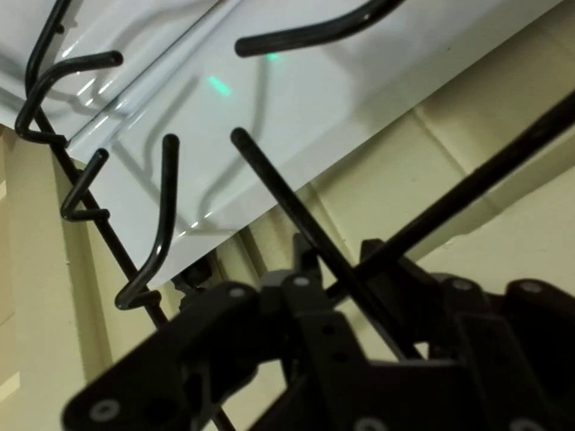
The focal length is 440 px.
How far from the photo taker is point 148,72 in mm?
293

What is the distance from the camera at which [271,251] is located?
0.314m

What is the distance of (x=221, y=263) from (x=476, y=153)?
0.180 meters

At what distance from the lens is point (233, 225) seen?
28.2cm

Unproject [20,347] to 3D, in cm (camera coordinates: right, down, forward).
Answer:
(-25.1, 12.4, 39.7)

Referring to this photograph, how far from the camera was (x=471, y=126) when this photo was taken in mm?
267

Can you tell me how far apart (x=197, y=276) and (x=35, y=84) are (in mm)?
164

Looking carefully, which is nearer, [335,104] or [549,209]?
[549,209]

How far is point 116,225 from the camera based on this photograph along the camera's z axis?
0.934 feet

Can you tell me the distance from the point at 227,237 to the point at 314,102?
0.104 meters

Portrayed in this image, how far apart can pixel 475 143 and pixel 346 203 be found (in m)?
0.084

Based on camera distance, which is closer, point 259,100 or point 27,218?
point 259,100

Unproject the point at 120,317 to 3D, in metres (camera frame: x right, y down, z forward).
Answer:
(-0.144, 0.088, 0.370)

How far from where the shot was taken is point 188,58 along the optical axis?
0.924ft

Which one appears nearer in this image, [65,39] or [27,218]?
[65,39]

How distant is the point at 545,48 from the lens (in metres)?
0.260

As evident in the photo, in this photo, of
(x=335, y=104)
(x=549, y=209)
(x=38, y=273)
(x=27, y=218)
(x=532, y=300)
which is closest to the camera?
(x=532, y=300)

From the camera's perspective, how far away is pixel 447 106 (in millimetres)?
278

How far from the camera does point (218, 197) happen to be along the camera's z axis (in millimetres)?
265

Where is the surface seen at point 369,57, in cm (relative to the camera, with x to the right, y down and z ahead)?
(4.4, -8.6, 24.1)

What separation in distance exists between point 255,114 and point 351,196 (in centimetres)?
8.5

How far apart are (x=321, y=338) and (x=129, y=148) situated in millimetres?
234

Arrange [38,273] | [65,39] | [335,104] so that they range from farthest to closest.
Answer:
[38,273] > [65,39] > [335,104]
